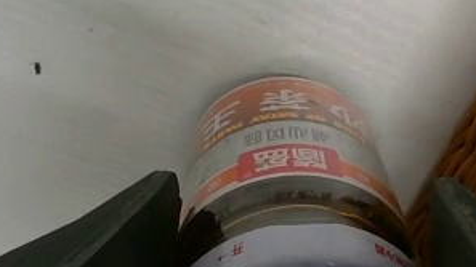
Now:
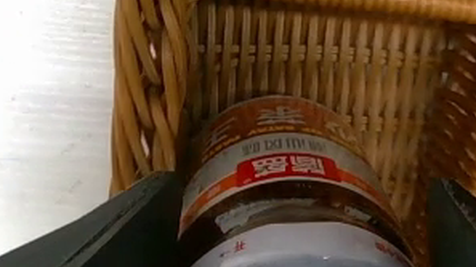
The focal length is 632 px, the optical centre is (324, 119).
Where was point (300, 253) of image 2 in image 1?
moved
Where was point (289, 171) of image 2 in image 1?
moved
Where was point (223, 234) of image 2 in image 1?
moved
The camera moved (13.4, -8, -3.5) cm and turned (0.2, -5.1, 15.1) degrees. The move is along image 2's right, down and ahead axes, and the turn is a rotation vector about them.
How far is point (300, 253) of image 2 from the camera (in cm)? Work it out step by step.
Same point in image 1: it moved, so can't triangulate
Depth by eye ≈ 12.0 cm
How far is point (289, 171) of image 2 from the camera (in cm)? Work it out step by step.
Same point in image 1: it moved, so can't triangulate
Depth by eye ≈ 14.7 cm
